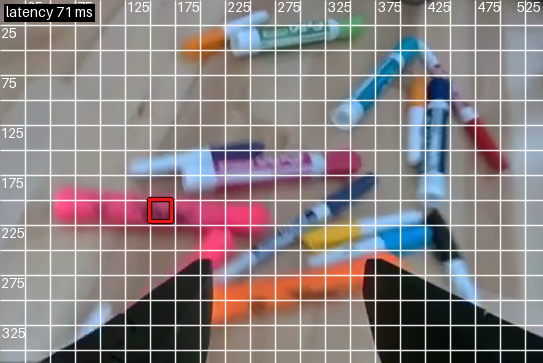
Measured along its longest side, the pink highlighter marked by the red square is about 5 inches.
